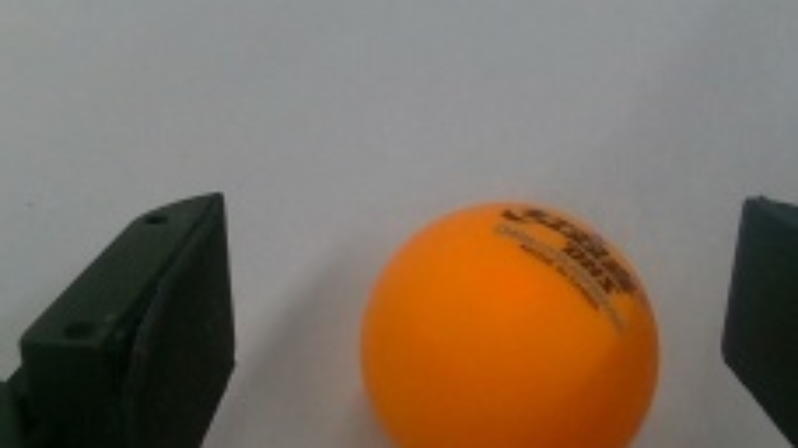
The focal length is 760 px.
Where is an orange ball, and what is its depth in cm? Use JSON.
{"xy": [512, 351], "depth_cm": 8.7}
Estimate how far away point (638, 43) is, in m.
0.172
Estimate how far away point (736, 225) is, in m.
0.148
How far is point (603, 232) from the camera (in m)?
0.143
